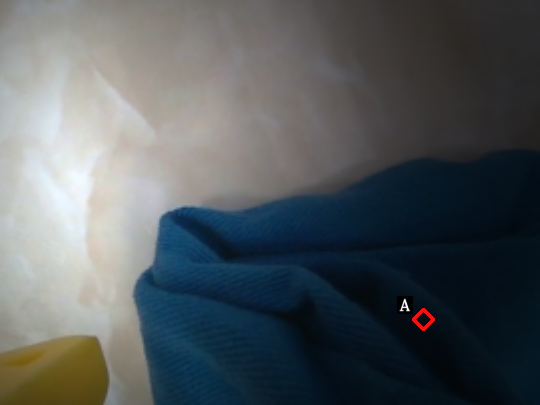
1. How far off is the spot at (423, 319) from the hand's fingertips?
29mm.
